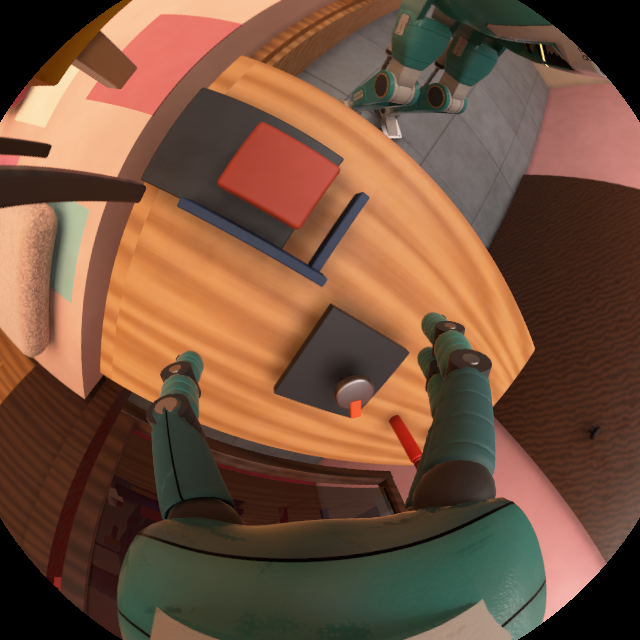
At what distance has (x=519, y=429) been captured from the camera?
0.590 metres

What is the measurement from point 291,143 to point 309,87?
5.49 inches

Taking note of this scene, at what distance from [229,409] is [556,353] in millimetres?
1158

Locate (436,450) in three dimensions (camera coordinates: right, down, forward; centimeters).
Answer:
(2.7, 3.0, 4.1)

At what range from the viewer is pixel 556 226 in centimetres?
66.9

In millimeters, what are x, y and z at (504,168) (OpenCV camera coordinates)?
(1229, -1009, 907)

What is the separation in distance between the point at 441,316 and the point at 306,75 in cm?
120.0

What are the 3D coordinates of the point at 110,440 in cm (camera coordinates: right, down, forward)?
(-35.9, 20.6, 22.9)

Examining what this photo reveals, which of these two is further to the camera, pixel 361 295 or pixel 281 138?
pixel 361 295

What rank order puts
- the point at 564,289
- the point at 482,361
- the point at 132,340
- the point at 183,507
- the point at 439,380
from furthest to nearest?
the point at 564,289
the point at 132,340
the point at 439,380
the point at 482,361
the point at 183,507

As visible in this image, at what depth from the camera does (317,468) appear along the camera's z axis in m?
0.477

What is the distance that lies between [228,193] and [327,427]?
392 millimetres

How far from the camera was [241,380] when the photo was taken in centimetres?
30.8

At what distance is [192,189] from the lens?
0.171 metres

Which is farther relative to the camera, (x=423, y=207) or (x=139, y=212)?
(x=423, y=207)

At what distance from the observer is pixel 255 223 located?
0.200 m

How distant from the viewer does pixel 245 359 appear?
0.295 metres

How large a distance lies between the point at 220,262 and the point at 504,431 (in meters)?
1.164

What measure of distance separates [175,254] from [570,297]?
1.333 metres

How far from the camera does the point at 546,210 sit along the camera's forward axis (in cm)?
73.5

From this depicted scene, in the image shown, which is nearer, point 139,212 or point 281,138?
point 281,138

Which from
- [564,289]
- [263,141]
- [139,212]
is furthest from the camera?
[564,289]

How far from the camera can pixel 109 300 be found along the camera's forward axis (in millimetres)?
218
